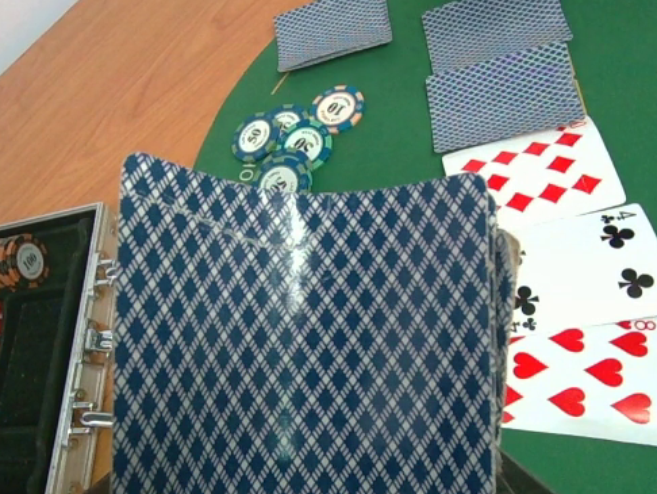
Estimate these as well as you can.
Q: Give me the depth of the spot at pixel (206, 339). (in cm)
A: Around 6.9 cm
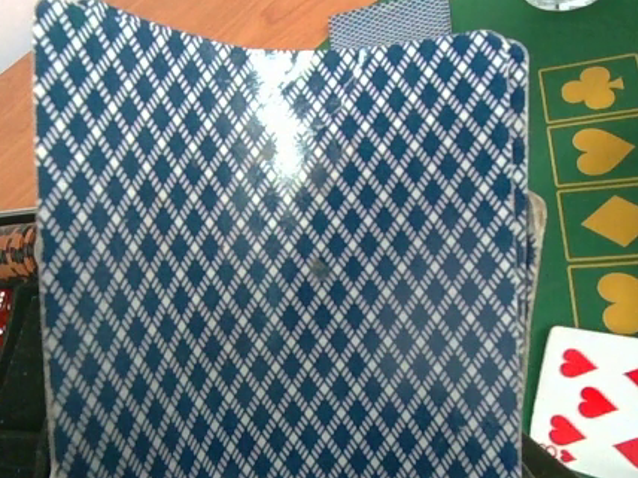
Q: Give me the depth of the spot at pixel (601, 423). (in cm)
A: Around 24.9 cm
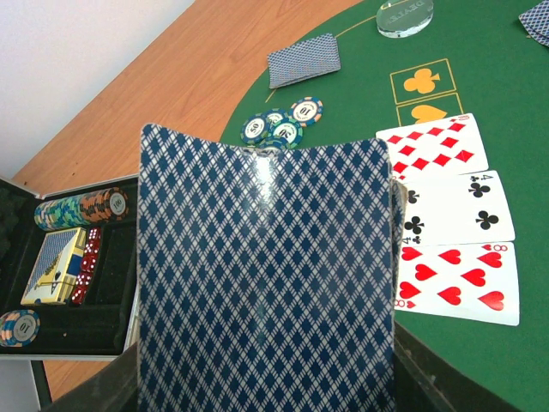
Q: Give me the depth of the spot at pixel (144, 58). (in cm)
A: Around 57.1 cm
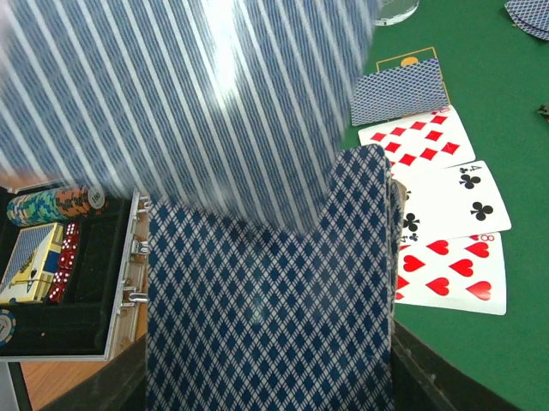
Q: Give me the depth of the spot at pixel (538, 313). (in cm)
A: Around 22.1 cm
